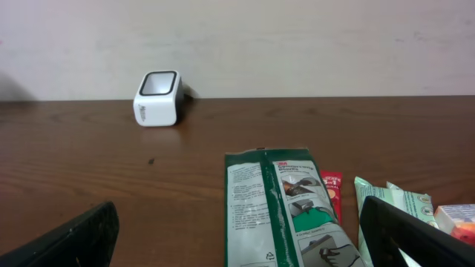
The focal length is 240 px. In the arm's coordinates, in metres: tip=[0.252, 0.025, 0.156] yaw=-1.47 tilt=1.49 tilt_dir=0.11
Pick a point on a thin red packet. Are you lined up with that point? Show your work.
Thin red packet: pixel (332, 177)
Spot straight below the gripper: below the image
Error right in the image ≈ 0.123 m
Error up in the image ≈ 0.201 m
Image right, in the arm's axes = (cos(yaw), sin(yaw)) = (cos(-1.47), sin(-1.47)) = (0.101, -0.995)
Image up, in the arm's axes = (-sin(yaw), cos(yaw)) = (0.995, 0.101)
Move = error right * image right + error up * image up = 0.123 * (0.101, -0.995) + 0.201 * (0.995, 0.101) = (0.212, -0.102) m
Target = tip + move = (0.252, 0.025) + (0.212, -0.102) = (0.464, -0.077) m
Distance to move = sqrt(0.212^2 + (-0.102)^2) = 0.235 m
Lined up (within 0.02 m)? 0.235 >= 0.02, so no
